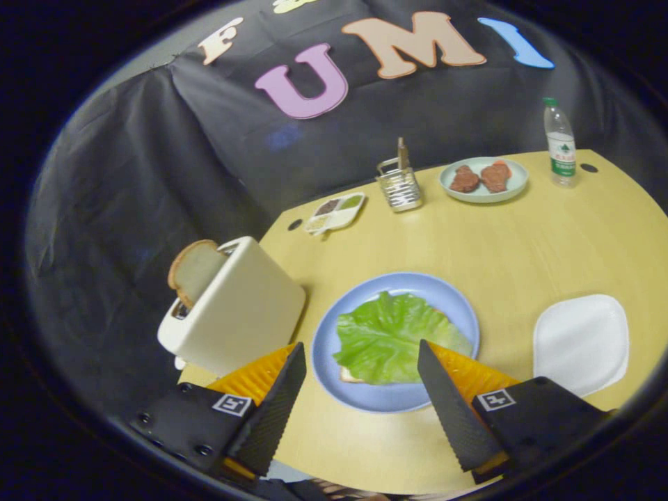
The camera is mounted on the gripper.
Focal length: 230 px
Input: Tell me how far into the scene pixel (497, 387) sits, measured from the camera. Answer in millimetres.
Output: 64 mm
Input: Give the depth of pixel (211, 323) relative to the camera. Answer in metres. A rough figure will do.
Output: 0.23 m
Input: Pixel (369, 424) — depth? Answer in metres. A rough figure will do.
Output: 0.19 m
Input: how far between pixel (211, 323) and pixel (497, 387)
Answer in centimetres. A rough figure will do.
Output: 28 cm
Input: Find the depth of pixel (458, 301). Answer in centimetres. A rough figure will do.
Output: 23 cm
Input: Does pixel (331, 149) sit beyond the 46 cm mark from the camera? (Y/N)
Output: Y
